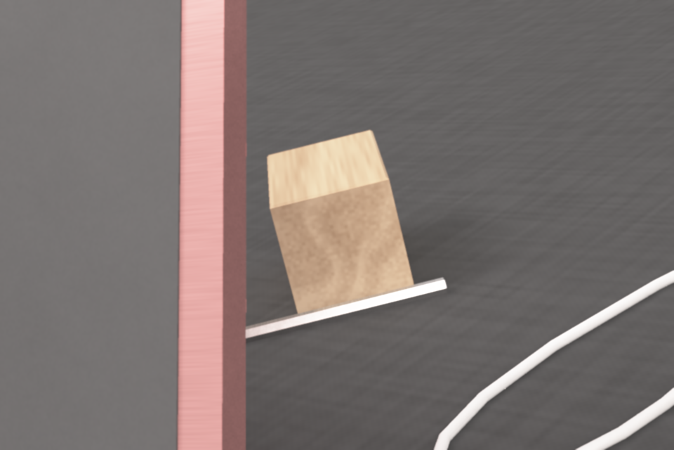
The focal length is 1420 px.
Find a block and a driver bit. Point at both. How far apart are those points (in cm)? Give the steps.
Block: pixel (336, 221), depth: about 46.1 cm
Driver bit: pixel (345, 309), depth: about 46.4 cm
Gap across the image: about 2.9 cm
Depth gap = 46.4 - 46.1 = 0.3 cm
Total distance = sqrt(gap across the image^2 + depth gap^2) = sqrt(2.9^2 + 0.3^2) = 2.9 cm
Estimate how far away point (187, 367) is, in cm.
25.0
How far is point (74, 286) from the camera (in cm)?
26.3
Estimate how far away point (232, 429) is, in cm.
24.8
